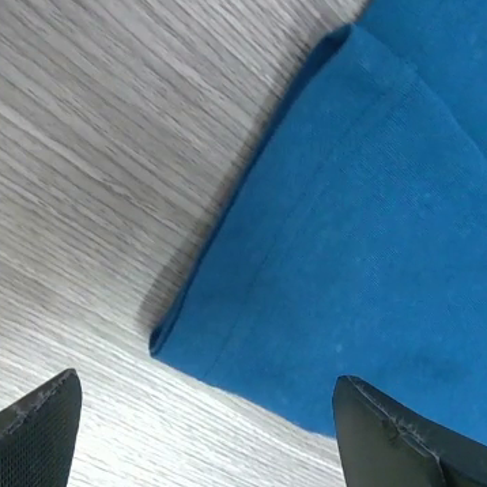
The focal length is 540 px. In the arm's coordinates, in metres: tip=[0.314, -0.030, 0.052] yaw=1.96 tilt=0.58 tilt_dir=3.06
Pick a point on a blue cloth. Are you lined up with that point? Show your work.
Blue cloth: at (374, 253)
Spot straight below the gripper: (182, 337)
Error right in the picture ≈ 0.072 m
Error up in the picture ≈ 0.023 m
Picture right, in the arm's axes = (cos(yaw), sin(yaw)) = (cos(1.96), sin(1.96)) = (-0.379, 0.925)
Picture up, in the arm's axes = (-sin(yaw), cos(yaw)) = (-0.925, -0.379)
Move = error right × picture right + error up × picture up = 0.072 × (-0.379, 0.925) + 0.023 × (-0.925, -0.379) = (-0.049, 0.058) m
Target = tip + move = (0.314, -0.030) + (-0.049, 0.058) = (0.265, 0.028) m
Length of the move = √((-0.049)² + 0.058²) = 0.076 m
Lined up (within 0.02 m)? 0.076 ≥ 0.02, so no
